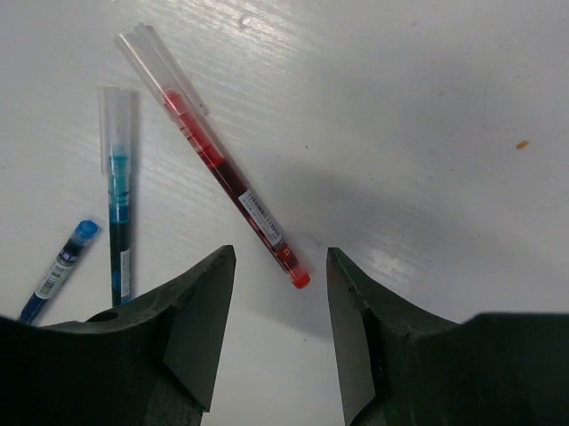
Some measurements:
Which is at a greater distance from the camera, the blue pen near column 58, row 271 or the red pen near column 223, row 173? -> the blue pen
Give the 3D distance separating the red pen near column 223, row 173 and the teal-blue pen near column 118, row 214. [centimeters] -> 5.9 centimeters
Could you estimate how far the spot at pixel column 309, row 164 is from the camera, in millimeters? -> It's 161 millimeters away.
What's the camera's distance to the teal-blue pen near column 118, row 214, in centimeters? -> 17.3 centimeters.
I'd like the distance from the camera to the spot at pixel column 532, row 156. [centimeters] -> That's 15.2 centimeters.
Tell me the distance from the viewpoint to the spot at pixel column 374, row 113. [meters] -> About 0.151 meters.
